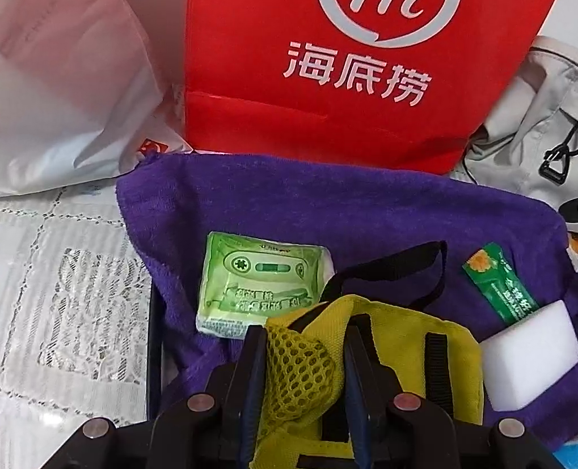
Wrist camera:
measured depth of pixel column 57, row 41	12.6 centimeters
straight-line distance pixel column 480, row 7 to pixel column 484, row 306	20.8 centimeters
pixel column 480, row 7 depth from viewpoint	15.6 centimeters
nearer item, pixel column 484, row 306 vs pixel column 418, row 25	pixel column 418, row 25
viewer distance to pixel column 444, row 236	25.4 centimeters
